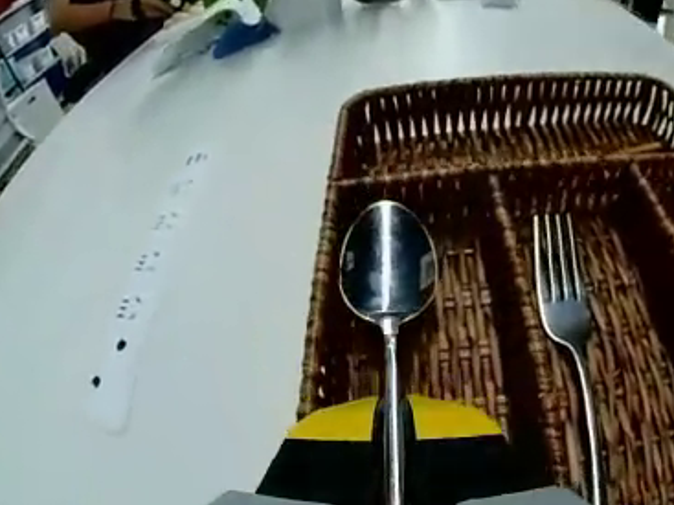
Q1. I need to know: is point 175,498 nearer the camera than point 654,469 is?
A1. nope

Q2. Depth reading at point 250,399? No need to be exact.
A2. approximately 19 cm

Q3. Which is farther away in this picture, point 123,79 or point 54,336?
A3. point 123,79

Q4. What is the depth value of point 329,230? No need to be exact.
A4. approximately 18 cm

